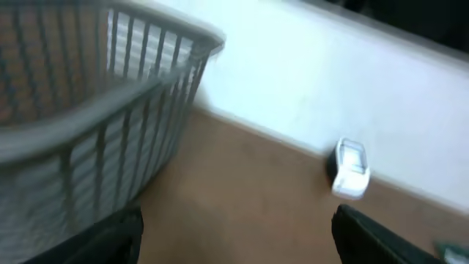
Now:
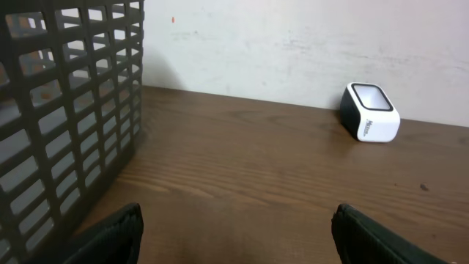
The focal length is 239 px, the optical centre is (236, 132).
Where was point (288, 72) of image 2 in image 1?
[295, 120]
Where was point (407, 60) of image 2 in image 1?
[391, 135]
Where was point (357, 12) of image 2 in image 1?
[359, 92]
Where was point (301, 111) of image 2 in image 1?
[298, 153]
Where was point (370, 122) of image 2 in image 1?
[343, 179]
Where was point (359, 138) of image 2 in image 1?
[334, 188]
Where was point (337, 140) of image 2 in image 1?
[317, 185]
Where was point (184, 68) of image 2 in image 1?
[215, 96]
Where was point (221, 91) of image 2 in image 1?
[240, 120]
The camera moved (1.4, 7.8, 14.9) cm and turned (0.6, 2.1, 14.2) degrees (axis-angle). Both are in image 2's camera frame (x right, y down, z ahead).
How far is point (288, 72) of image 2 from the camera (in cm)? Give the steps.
In image 1: (295, 120)
Lens distortion: small
Without the rotation = (295, 120) rotated by (-0.6, -2.1, -14.2) degrees = (281, 110)
Shift in y = 110 - 72 = 38 px
Pixels from centre = 110 - 132 = -22 px
Depth = (focal length × move down - pixels from centre × move ahead) / shift = (239 × 7.8 - (-22) × 14.9) / 38 = (1864.2 - (-327.8)) / 38 = 2192 / 38 = 57.7 cm
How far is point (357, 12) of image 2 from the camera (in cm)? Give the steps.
In image 1: (359, 92)
Lens distortion: small
Without the rotation = (359, 92) rotated by (-0.6, -2.1, -14.2) degrees = (335, 68)
Shift in y = 68 - 12 = 56 px
Pixels from centre = 68 - 132 = -64 px
Depth = (focal length × move down - pixels from centre × move ahead) / shift = (239 × 7.8 - (-64) × 14.9) / 56 = (1864.2 - (-953.6)) / 56 = 2817.8 / 56 = 50.3 cm
